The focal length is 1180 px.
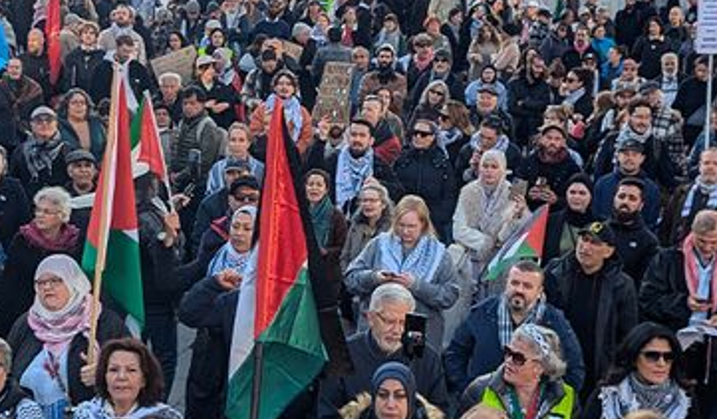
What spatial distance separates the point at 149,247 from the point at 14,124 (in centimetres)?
413

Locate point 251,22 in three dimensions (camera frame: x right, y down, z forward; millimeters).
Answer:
(-1573, -2743, 17367)

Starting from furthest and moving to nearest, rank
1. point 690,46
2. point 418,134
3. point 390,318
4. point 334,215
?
point 690,46, point 418,134, point 334,215, point 390,318

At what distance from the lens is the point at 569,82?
12.7 metres

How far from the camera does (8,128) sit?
10.5 metres

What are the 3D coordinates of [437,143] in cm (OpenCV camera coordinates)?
(62, -51, 925)

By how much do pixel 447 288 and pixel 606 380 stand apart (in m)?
1.68

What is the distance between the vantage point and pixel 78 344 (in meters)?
5.45

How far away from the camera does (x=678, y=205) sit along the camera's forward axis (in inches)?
341

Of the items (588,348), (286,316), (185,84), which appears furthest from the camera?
(185,84)

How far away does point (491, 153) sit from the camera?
8072mm

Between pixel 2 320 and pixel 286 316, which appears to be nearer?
pixel 286 316

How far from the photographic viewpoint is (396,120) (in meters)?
10.1

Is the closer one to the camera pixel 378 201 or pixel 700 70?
pixel 378 201

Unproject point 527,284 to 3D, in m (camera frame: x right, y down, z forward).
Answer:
(0.83, 0.37, 5.79)

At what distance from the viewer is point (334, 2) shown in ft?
69.9

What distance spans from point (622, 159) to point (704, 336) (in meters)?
1.78

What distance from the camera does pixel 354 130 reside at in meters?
9.02

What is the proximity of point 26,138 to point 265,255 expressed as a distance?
6.41 meters

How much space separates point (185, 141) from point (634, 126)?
3740 millimetres

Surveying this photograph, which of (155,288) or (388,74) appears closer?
(155,288)

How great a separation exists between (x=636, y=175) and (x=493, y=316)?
8.46 feet

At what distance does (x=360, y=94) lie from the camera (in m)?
12.5
